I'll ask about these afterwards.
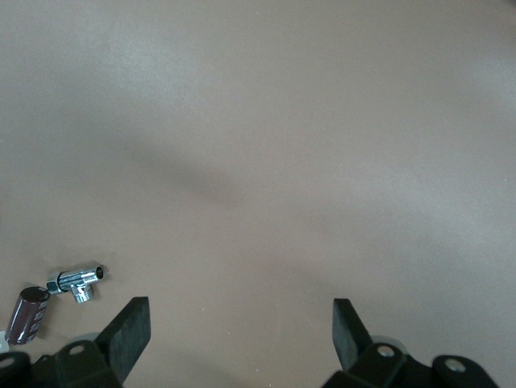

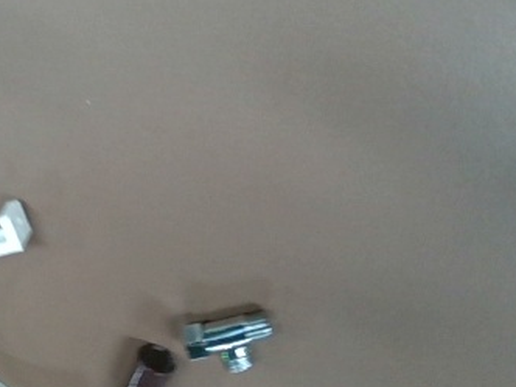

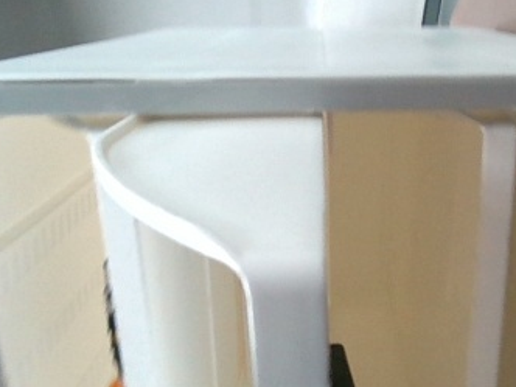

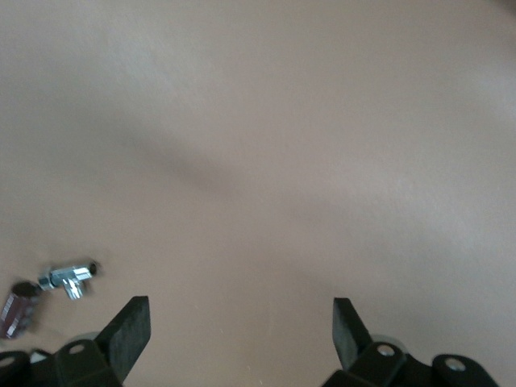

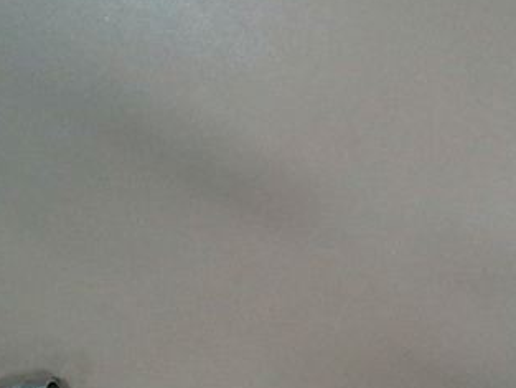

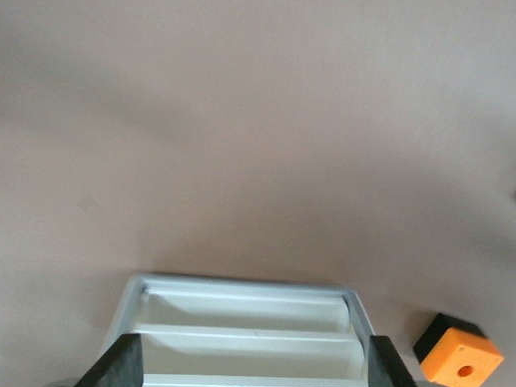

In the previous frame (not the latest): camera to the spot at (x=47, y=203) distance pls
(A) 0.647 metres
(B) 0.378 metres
(B) 0.378 metres
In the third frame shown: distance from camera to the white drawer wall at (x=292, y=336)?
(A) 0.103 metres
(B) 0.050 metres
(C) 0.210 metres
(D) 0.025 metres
(A) 0.103 metres
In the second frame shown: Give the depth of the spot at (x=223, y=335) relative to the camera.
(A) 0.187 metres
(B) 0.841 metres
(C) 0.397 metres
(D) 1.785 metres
(C) 0.397 metres
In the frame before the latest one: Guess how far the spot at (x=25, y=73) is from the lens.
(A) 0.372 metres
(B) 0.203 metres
(A) 0.372 metres
